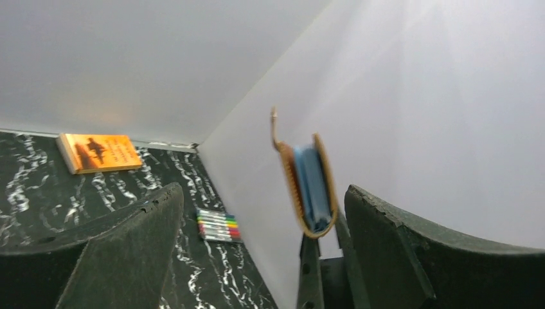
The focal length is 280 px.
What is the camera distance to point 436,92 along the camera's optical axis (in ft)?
2.106

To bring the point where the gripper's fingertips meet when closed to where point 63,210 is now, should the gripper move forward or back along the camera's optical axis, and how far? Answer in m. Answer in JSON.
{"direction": "forward", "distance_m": 0.416}

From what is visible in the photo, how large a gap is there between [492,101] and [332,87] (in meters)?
0.371

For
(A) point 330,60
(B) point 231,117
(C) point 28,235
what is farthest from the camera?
(B) point 231,117

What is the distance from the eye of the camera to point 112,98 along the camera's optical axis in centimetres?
70.5

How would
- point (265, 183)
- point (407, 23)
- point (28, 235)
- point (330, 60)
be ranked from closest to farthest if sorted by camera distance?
point (28, 235) < point (407, 23) < point (330, 60) < point (265, 183)

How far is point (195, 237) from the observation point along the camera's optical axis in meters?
0.764

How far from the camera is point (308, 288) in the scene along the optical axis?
22.4cm

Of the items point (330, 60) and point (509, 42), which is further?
point (330, 60)

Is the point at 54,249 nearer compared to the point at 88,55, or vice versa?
the point at 54,249

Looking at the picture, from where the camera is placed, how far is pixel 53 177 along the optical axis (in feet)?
1.952

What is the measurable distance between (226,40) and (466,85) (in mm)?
595

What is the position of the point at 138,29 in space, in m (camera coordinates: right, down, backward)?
(-0.287, -0.282, -0.612)

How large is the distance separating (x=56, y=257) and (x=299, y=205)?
0.158 meters

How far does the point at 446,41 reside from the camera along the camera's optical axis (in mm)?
642

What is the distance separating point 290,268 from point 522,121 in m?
0.656

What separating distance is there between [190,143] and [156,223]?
0.953m

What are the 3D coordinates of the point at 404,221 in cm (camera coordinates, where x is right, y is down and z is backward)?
(4.6, 2.2, -9.2)

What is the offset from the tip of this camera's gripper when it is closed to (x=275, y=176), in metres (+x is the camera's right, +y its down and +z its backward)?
(0.027, 0.042, -0.728)

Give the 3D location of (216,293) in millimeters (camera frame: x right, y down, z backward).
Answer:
(-127, 340, -687)

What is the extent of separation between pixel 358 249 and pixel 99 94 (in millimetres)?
741

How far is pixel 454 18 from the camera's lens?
63.7 cm

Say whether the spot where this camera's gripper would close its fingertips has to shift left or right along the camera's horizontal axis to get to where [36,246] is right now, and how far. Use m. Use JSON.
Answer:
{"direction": "left", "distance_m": 0.055}

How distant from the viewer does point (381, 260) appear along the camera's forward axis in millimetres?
102

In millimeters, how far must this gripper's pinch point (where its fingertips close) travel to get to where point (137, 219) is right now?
68

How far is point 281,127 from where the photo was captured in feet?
2.893

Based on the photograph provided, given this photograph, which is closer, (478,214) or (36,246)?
(36,246)
